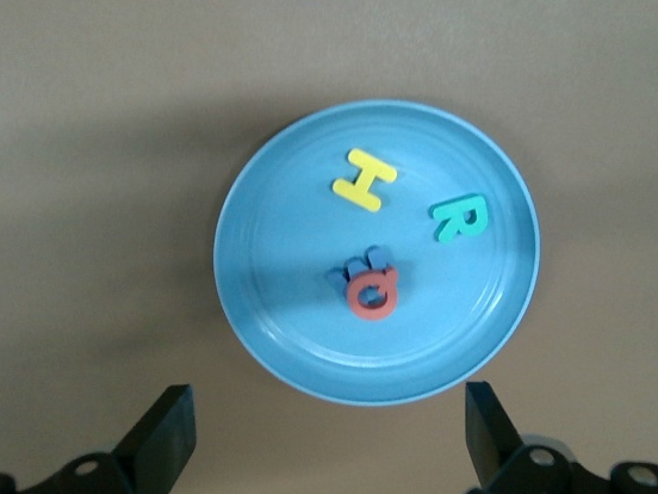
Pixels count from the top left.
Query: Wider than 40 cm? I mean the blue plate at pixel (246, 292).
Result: Nope.
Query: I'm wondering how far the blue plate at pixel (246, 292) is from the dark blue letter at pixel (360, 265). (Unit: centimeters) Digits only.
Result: 7.4
